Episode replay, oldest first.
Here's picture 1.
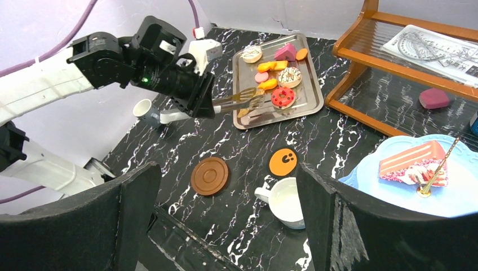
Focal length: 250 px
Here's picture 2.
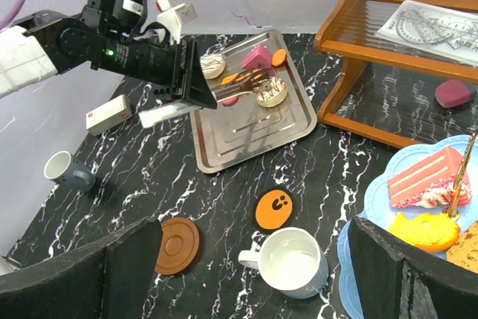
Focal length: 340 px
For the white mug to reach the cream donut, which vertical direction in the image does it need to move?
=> Up
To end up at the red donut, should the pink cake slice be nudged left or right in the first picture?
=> Left
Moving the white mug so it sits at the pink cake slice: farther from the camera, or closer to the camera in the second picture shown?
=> Farther
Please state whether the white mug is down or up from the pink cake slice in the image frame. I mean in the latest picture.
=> Down
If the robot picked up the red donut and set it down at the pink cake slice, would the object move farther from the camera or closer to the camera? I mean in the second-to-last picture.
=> Closer
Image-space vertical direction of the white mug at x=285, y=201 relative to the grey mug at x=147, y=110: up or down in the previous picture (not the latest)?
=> Down
